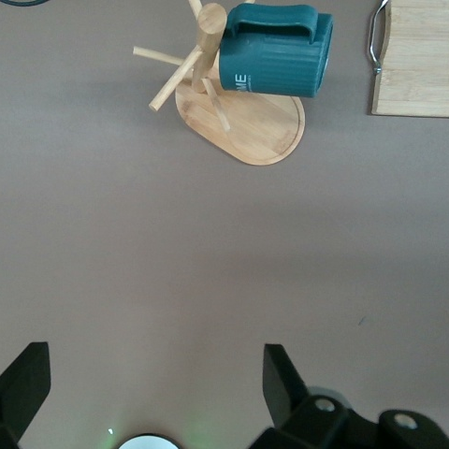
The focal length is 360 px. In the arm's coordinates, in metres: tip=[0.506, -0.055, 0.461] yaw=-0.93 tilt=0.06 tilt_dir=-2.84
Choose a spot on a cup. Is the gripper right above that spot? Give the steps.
Cup: pixel (274, 51)
Where the gripper would land: (178, 224)
Gap right in the picture ~ 0.099 m
Gap up in the picture ~ 0.197 m
Picture right, in the arm's axes = (cos(yaw), sin(yaw)) = (cos(-0.93), sin(-0.93)) = (0.598, -0.802)
Picture up, in the arm's axes = (-sin(yaw), cos(yaw)) = (0.802, 0.598)
Move = gap right * picture right + gap up * picture up = 0.099 * (0.598, -0.802) + 0.197 * (0.802, 0.598) = (0.217, 0.038) m
Goal = tip + move = (0.506, -0.055) + (0.217, 0.038) = (0.723, -0.017) m
Length of the move = sqrt(0.217**2 + 0.038**2) = 0.220 m
Lined up (within 0.02 m)? 0.220 >= 0.02, so no
